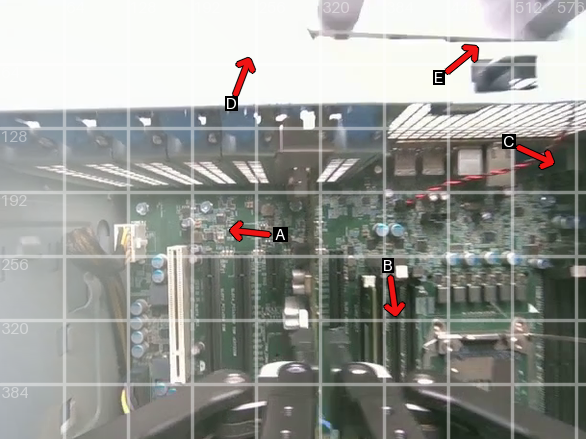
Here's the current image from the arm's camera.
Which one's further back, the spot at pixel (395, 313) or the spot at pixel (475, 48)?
The spot at pixel (395, 313)
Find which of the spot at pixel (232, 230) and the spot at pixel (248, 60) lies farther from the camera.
The spot at pixel (232, 230)
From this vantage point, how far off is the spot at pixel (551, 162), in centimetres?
Around 24.3 cm
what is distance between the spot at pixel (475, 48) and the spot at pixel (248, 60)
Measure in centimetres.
Around 6.2 cm
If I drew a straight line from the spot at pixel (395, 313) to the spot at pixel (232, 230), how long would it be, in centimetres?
Around 12.0 cm
